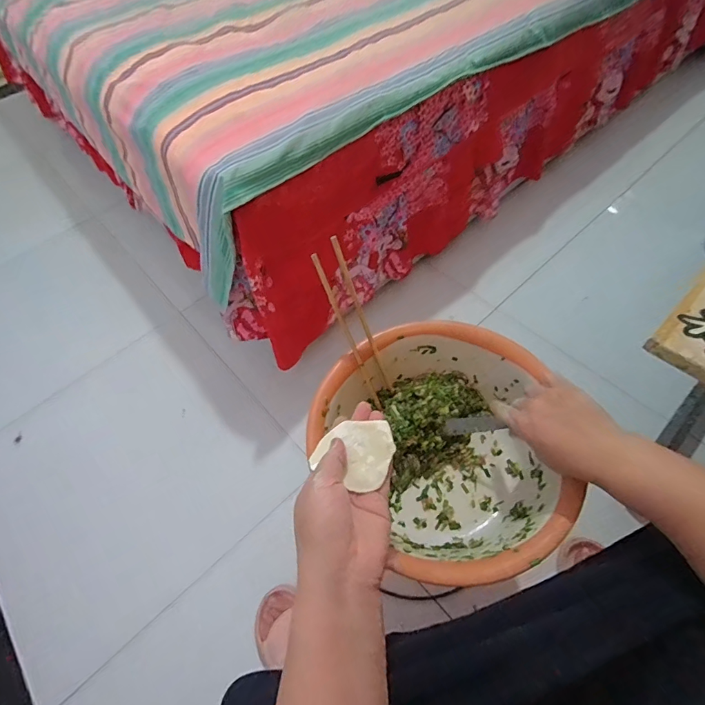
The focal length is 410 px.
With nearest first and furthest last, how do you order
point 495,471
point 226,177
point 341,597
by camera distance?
point 341,597, point 495,471, point 226,177

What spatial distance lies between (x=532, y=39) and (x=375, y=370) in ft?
2.806

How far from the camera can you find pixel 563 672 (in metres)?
0.339

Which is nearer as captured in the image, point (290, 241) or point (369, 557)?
point (369, 557)

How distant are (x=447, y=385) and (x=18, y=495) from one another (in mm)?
917

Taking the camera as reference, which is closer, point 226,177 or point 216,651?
point 226,177

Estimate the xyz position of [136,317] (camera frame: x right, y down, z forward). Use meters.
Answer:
(-0.693, -0.112, 1.299)

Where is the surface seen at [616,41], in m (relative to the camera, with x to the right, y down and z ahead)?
(0.703, -0.828, 1.080)

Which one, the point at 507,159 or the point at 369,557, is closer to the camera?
the point at 369,557

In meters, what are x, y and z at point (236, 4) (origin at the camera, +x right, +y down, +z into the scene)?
(-0.270, -0.809, 0.942)

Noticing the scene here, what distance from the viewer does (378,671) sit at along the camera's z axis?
25.5 centimetres

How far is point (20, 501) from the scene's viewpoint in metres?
0.841

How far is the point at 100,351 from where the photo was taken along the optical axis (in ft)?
4.024

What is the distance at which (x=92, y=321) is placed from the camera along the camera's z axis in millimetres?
1264

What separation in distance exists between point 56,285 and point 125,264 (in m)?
0.270

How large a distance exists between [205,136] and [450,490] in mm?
665

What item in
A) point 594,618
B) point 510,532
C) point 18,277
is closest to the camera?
point 594,618

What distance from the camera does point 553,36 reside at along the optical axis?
89.9 centimetres

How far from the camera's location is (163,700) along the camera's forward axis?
2.334 feet

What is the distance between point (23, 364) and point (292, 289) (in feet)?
2.968

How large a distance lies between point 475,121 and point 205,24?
0.620 meters

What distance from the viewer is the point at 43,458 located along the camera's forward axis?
895 mm

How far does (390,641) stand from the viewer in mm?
371
